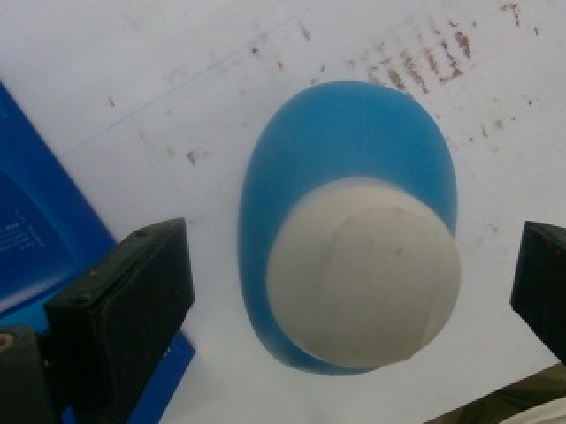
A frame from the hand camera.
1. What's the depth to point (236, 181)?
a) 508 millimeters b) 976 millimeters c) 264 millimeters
c
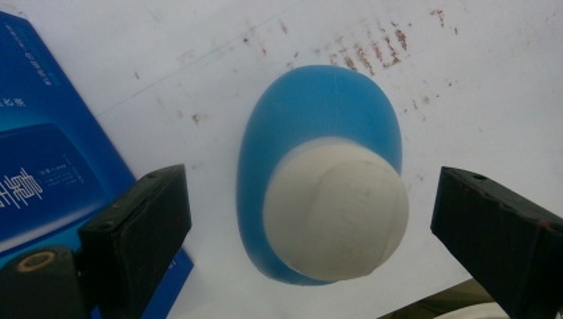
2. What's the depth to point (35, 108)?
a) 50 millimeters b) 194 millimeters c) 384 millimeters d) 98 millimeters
b
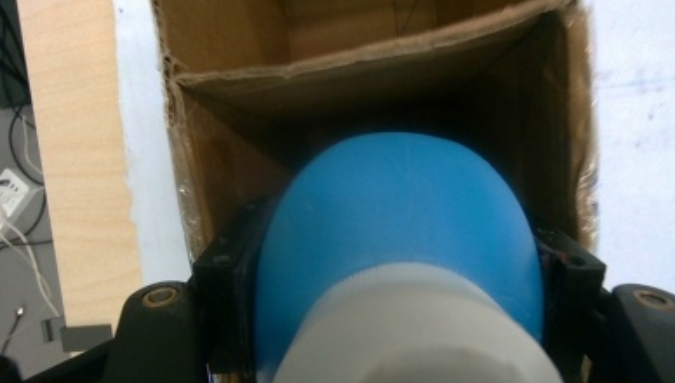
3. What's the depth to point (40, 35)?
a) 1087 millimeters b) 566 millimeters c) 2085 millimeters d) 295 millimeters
d
